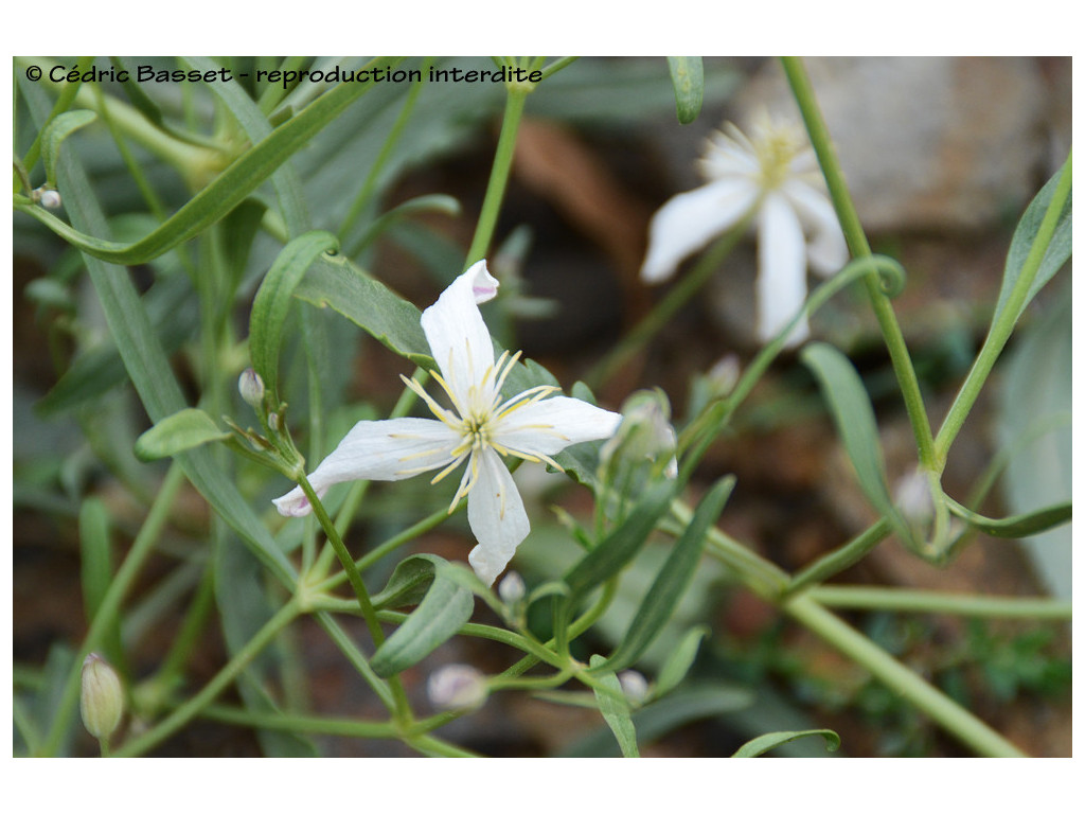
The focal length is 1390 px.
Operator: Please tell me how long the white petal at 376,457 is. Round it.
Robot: I'd put the white petal at 376,457 at 2cm.
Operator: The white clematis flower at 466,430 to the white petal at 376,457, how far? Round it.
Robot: It's about 1cm.
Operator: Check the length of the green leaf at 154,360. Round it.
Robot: I make the green leaf at 154,360 about 7cm.
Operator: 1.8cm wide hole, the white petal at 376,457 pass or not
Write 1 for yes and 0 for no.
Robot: 1
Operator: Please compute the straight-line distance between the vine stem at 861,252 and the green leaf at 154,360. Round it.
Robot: About 9cm.
